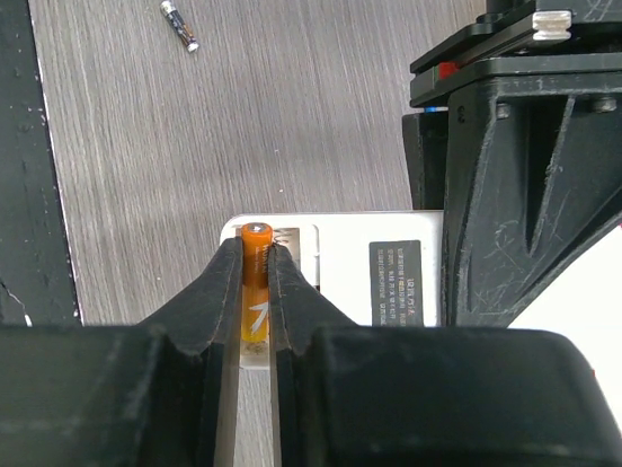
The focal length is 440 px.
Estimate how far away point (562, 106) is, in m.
0.127
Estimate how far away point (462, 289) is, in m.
0.153
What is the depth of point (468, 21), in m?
0.490
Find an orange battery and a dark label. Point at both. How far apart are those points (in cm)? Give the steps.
Orange battery: at (257, 235), depth ≈ 13.8 cm
Dark label: at (394, 261), depth ≈ 15.9 cm
Gap across the image ≈ 5.1 cm
Depth gap = 15.9 − 13.8 = 2.1 cm
Straight-line distance = √(gap across the image² + depth gap²) = √(5.1² + 2.1²) = 5.5 cm
